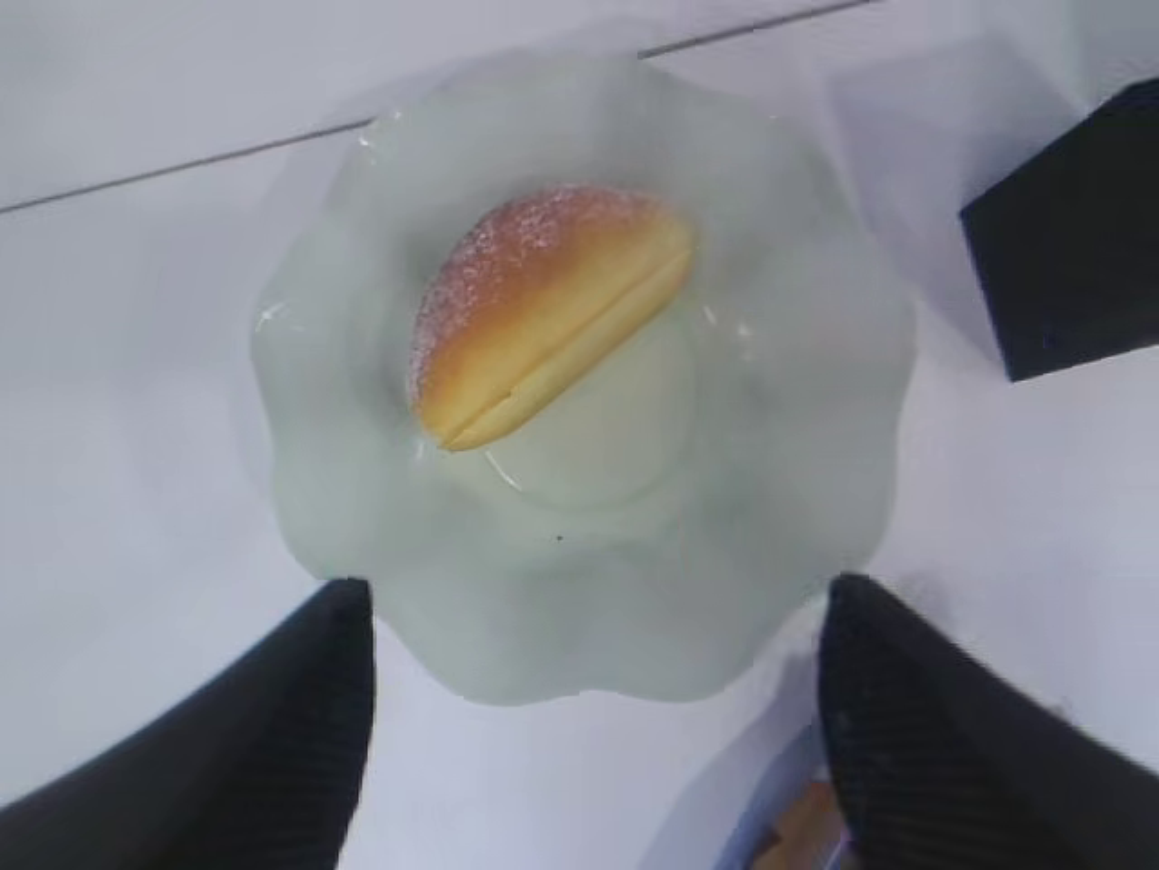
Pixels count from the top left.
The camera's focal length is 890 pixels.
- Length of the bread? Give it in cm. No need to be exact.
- 11 cm
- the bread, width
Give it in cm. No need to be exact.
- 6 cm
